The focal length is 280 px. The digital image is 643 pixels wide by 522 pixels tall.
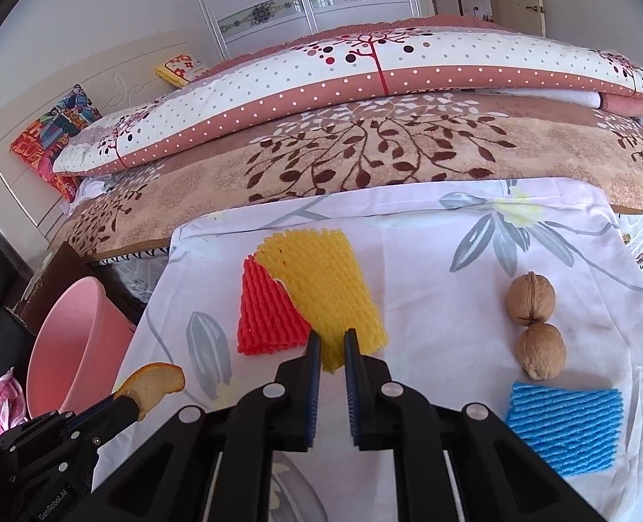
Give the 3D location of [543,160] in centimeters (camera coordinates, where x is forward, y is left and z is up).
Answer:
(22.9, -26.0, 12.2)

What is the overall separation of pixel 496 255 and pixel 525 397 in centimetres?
11.1

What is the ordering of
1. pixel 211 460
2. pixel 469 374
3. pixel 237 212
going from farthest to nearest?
pixel 237 212
pixel 469 374
pixel 211 460

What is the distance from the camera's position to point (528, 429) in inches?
3.62

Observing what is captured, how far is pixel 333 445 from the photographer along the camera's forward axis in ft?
0.434

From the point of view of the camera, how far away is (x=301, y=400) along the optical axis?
7.6 cm

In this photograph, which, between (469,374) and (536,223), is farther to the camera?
(536,223)

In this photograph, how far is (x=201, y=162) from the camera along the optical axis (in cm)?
42.3

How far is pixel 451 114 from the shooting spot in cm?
31.9

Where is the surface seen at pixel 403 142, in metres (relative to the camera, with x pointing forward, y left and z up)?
(0.299, -0.097, 0.144)

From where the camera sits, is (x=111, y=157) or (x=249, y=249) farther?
(x=111, y=157)

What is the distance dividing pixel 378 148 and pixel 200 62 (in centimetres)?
175.9

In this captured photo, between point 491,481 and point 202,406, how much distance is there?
190 mm

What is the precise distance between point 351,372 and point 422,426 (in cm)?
3.4

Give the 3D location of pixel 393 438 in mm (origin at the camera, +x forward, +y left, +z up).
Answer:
(62, -20, -49)

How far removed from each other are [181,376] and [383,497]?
131 millimetres

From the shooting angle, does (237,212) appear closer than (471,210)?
No

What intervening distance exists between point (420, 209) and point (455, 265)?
0.206 ft

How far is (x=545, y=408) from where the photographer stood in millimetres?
95

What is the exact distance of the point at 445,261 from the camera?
193mm

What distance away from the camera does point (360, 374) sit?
0.086 meters

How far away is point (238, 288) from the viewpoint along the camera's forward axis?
0.232m

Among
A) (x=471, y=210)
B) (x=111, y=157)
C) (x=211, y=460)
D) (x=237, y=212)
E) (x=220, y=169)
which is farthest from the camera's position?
(x=111, y=157)
